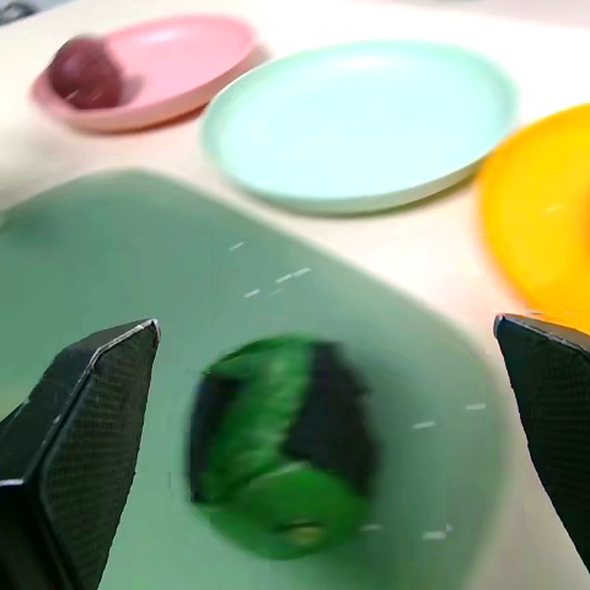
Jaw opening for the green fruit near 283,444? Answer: 5.1 cm
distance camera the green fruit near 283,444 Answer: 11.9 cm
